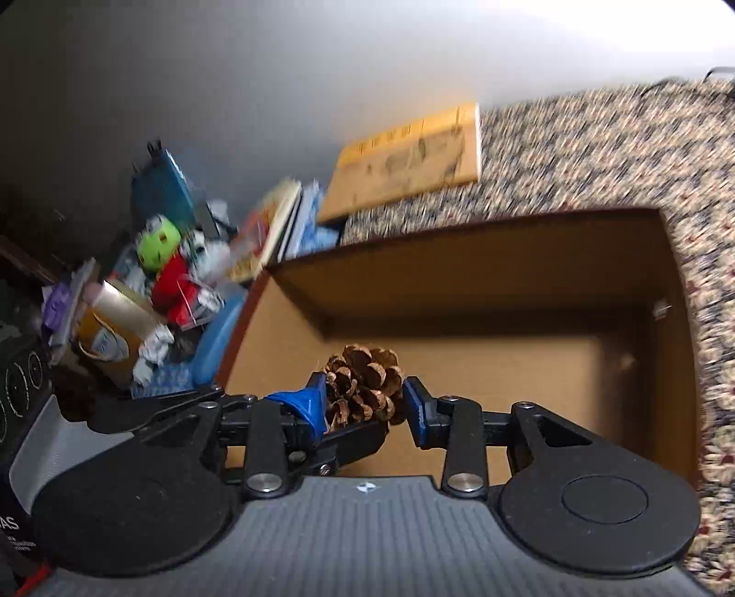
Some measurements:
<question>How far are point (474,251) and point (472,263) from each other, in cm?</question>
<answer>1.2 cm</answer>
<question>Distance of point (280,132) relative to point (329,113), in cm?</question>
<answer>10.5 cm</answer>
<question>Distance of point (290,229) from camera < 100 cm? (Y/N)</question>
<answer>Y</answer>
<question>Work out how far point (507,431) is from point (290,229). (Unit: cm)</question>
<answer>51.3 cm</answer>
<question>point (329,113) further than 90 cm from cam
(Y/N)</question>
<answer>N</answer>
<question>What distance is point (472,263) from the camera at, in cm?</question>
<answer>20.1 cm</answer>
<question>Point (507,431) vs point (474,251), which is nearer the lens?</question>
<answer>Point (507,431)</answer>
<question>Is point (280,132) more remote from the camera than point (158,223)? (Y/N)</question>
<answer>N</answer>
